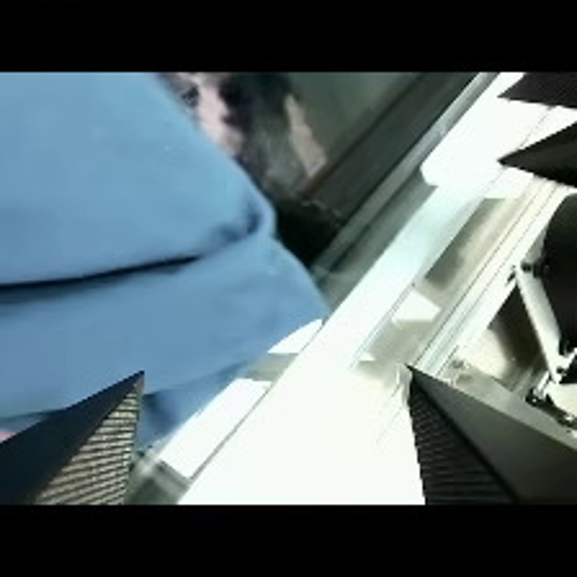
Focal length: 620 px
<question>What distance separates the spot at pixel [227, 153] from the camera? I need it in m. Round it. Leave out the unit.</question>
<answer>0.36</answer>
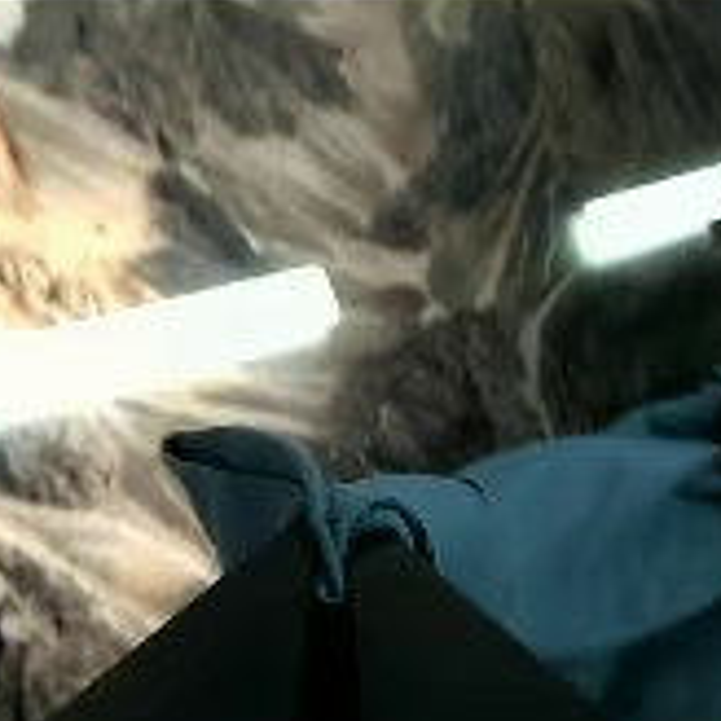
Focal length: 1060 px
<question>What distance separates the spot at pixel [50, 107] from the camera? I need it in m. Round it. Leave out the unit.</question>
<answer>0.57</answer>
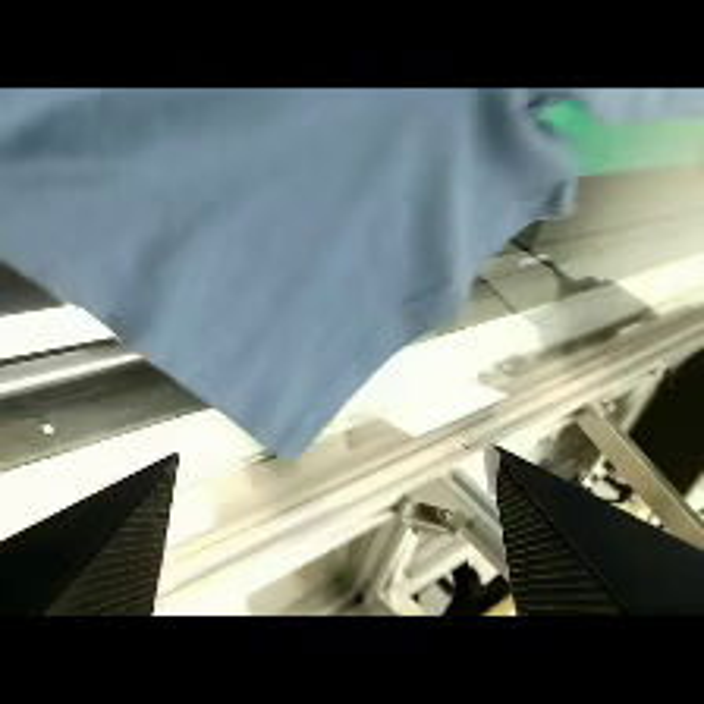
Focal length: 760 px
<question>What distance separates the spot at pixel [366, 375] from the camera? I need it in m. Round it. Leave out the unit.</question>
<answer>0.35</answer>
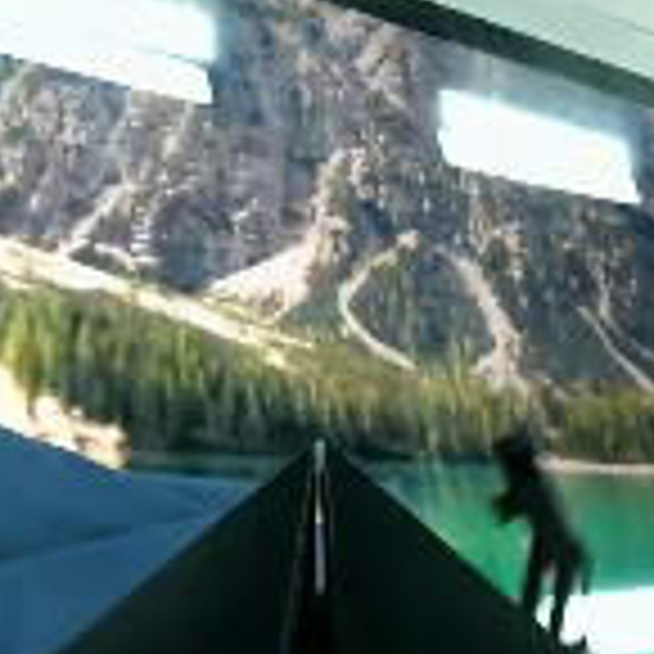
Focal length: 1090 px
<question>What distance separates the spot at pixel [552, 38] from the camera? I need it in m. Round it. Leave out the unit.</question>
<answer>1.21</answer>
